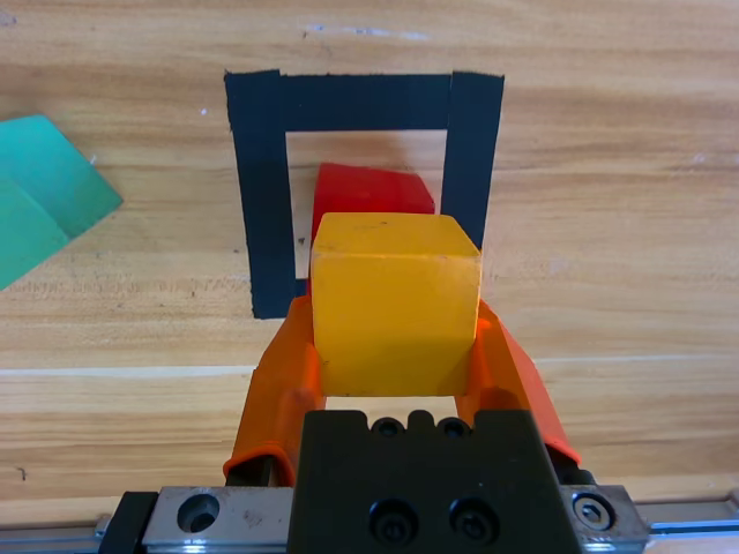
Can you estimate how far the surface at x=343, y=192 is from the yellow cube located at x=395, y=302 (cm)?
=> 6.1
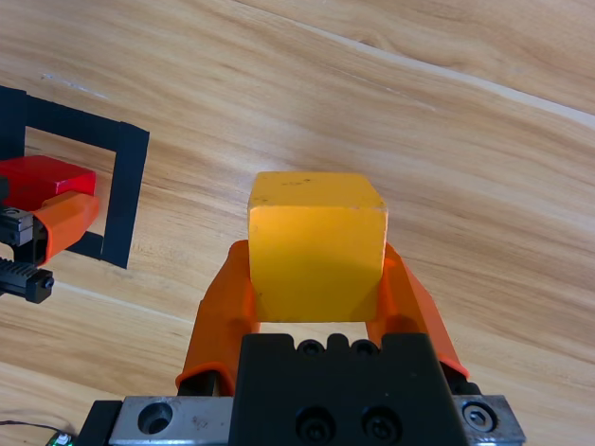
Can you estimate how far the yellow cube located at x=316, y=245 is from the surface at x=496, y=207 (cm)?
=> 17.8
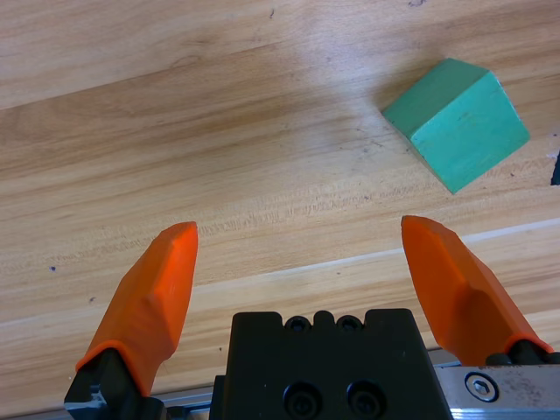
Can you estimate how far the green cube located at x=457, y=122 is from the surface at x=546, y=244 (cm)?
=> 15.2
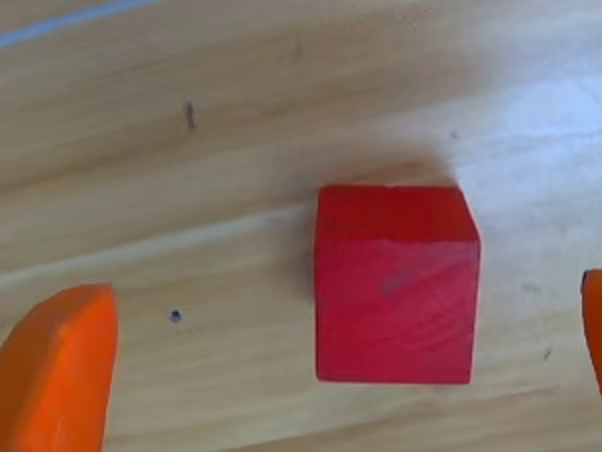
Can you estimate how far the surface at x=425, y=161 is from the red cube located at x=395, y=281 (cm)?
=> 4.5
